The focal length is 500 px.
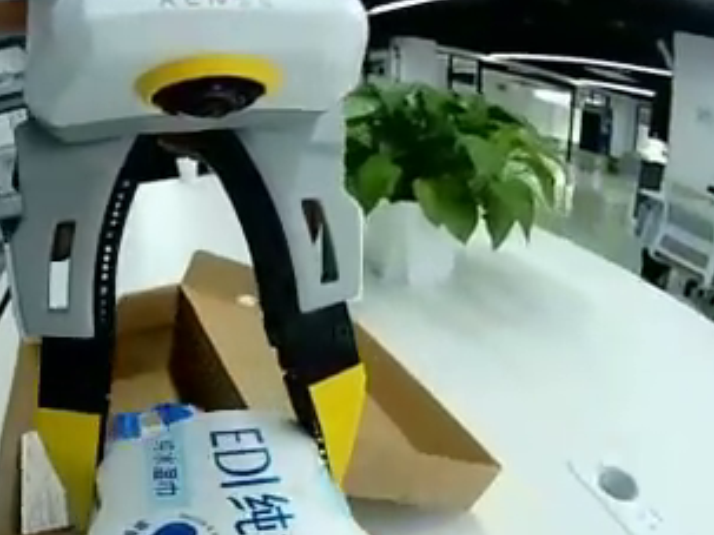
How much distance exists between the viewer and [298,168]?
0.147 meters

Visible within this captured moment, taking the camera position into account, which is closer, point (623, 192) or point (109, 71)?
point (109, 71)

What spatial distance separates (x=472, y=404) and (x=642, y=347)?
0.343 m

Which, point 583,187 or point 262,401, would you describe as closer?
point 262,401

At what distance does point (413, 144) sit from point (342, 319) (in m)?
0.519

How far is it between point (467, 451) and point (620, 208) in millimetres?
5404

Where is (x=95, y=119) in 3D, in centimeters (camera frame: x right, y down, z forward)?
(-5.7, -3.8, 10.1)

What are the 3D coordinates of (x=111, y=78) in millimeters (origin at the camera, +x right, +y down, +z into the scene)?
(-42, -38, 81)

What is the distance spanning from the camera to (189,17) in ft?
0.239

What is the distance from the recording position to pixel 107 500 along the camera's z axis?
106 millimetres

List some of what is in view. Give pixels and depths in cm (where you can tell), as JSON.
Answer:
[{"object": "box", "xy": [272, 394]}, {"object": "potted plant", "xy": [451, 177], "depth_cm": 63.8}, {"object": "small white packet", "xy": [38, 491], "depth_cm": 21.7}]

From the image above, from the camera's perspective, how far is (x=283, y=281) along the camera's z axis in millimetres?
152

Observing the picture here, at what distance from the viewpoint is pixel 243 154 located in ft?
0.469

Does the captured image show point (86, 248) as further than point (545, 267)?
No

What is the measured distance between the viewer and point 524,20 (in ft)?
17.969

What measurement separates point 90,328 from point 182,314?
1.079ft

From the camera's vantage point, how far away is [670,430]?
442mm

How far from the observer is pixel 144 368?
1.489ft
